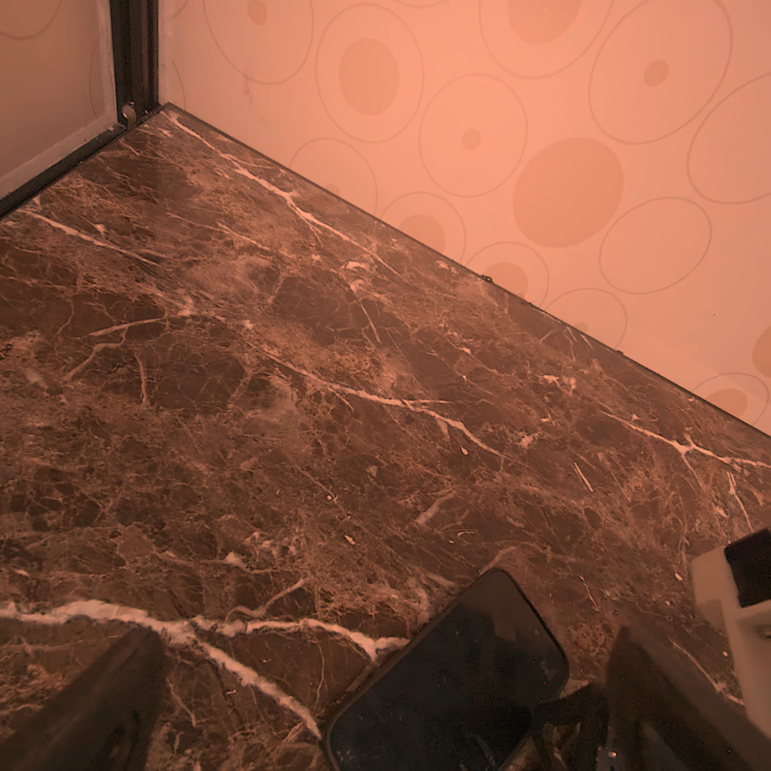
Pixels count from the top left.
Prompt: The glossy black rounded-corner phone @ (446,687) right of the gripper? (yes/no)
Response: Yes.

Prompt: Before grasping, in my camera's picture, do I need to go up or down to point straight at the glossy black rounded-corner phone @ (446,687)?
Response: It has to go down to point at the glossy black rounded-corner phone @ (446,687).

